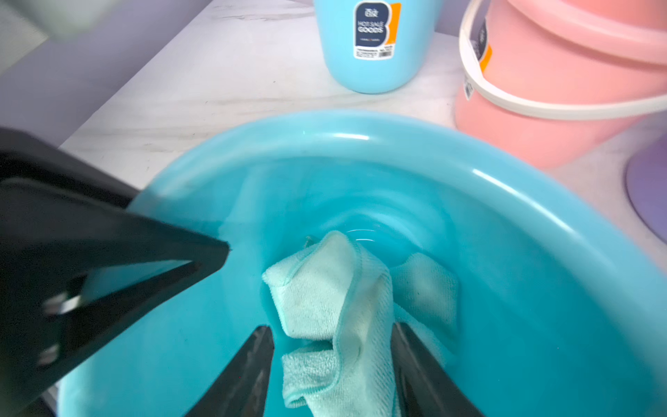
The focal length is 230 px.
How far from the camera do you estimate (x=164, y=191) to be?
0.097 m

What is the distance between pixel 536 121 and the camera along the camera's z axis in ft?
0.737

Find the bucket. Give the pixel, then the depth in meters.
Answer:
(505, 202), 0.074 meters

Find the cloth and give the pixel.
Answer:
[332, 288]

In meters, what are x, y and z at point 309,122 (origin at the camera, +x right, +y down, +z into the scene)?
(-0.008, -0.029, 0.087)

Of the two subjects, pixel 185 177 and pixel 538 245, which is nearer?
pixel 538 245

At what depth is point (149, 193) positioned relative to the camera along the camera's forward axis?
0.097 meters

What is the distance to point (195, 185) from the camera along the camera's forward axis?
0.100m

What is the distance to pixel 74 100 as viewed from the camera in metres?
0.435

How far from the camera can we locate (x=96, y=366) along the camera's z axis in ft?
0.339

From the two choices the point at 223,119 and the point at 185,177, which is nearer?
the point at 185,177

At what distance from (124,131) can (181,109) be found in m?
0.102

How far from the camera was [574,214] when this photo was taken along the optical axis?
68 millimetres

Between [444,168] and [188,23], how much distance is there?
2.349 feet

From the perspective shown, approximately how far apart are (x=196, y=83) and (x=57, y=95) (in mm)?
239

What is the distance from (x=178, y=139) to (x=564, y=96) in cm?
48.7

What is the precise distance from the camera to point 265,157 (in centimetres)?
9.5

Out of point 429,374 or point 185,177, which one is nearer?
point 429,374

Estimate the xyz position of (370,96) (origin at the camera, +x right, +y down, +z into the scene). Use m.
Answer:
(0.067, -0.166, 0.386)
